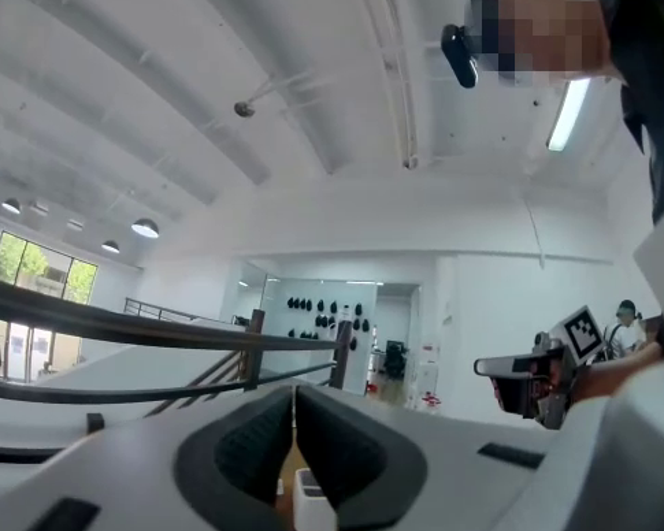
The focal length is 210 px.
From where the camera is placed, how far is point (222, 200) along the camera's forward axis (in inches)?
162.19

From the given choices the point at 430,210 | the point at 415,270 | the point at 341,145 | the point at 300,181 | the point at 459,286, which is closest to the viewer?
the point at 459,286

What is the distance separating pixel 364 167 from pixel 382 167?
0.273 meters

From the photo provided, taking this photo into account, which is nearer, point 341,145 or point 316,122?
point 316,122

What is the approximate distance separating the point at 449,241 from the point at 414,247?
422 millimetres

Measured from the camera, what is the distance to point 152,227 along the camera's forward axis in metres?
2.778

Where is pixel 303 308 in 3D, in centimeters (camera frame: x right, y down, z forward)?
(-66.2, 101.8, 474.5)

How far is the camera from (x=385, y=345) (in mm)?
6481

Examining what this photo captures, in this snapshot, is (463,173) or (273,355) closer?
(463,173)

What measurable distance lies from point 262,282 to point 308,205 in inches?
104.03

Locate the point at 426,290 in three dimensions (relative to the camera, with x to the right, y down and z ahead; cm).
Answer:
(186.0, 46.9, 396.3)

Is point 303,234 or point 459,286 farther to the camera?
point 303,234

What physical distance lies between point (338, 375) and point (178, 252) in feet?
14.881

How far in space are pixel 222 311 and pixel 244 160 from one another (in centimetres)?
278.4

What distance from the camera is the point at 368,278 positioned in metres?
4.383

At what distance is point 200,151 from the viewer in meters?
2.951

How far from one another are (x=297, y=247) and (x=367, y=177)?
1474 millimetres

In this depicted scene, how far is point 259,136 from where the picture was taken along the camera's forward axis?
9.194ft

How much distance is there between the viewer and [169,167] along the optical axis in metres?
3.140

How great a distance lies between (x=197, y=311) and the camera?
3.470m

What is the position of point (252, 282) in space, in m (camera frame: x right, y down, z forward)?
(-1.993, 0.418, 4.912)

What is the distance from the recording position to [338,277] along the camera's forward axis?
471.8cm

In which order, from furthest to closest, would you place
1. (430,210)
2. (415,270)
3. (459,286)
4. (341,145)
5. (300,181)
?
(415,270) > (300,181) > (341,145) > (430,210) > (459,286)
